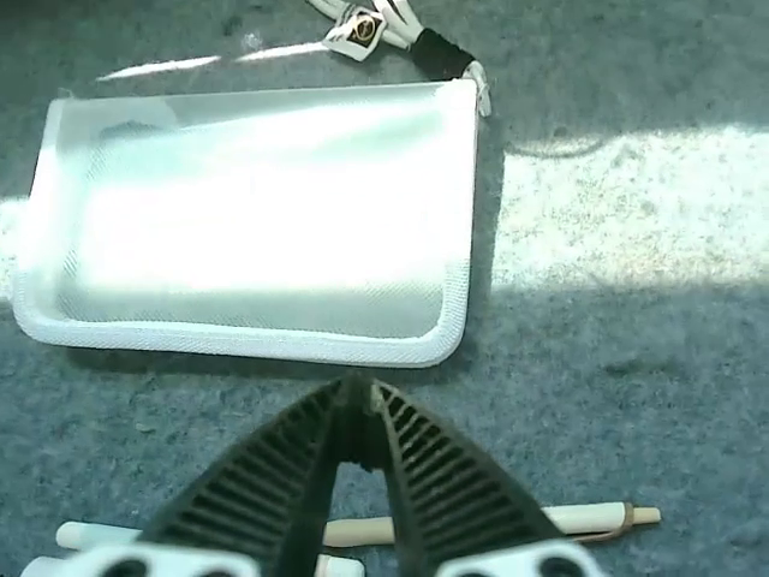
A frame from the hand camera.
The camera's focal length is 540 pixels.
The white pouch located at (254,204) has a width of 139 millimeters.
